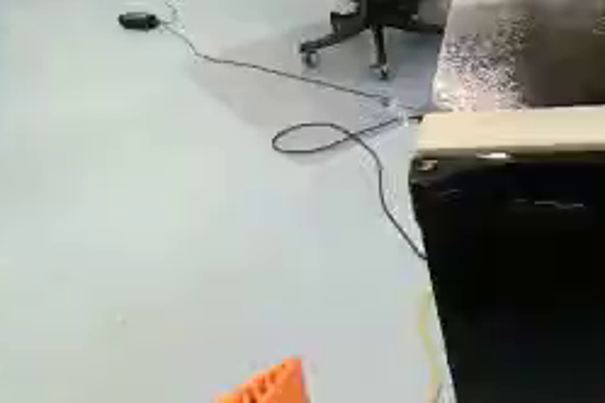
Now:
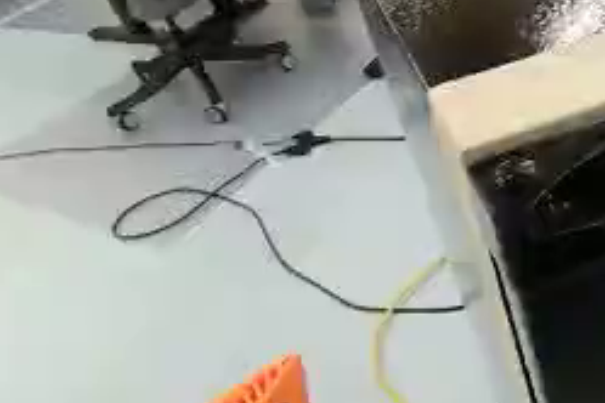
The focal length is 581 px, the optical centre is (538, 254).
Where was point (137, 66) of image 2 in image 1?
[333, 16]
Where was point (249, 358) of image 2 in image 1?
[333, 270]
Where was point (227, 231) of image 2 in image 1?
[352, 169]
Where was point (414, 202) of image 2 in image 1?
hidden
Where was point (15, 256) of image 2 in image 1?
[197, 138]
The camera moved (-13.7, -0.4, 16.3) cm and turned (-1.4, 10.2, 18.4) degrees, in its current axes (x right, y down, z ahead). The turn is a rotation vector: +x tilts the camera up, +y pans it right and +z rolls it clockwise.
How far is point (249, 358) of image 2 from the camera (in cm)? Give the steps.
Match in image 1: (333, 270)
Lens distortion: small
Corrected for the turn = (333, 270) rotated by (1.4, -10.2, -18.4) degrees = (225, 343)
Shift in x = 225 − 249 = -24 px
Pixels from centre = 225 − 538 = -313 px
Depth = (focal length × move right − pixels from centre × move ahead) / shift = (581 × (-13.7) − (-313) × 16.3) / (-24) = (-7959.7 − (-5101.9)) / (-24) = -2857.8 / (-24) = 119.1 cm
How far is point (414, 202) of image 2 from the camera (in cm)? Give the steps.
Match in image 1: hidden, so can't triangulate
Depth by eye ≈ 150.3 cm
